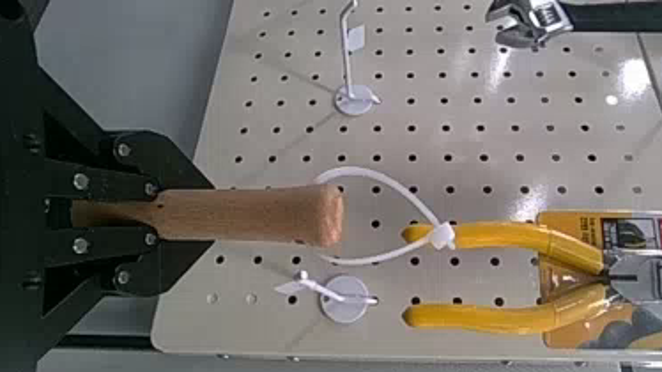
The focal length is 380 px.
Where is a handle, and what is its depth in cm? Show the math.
Location: (537, 319)
Endpoints: (412, 327), (605, 303)
Span in pixels = √((605 − 412)² + (327 − 303)²) = 194 px
True span ≈ 9.3 cm
Depth = focal length × true span / span in pixels = 380 × 9.3 / 194 = 18.2 cm
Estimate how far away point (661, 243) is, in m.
0.194
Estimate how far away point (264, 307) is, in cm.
27.0
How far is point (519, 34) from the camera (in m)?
0.248
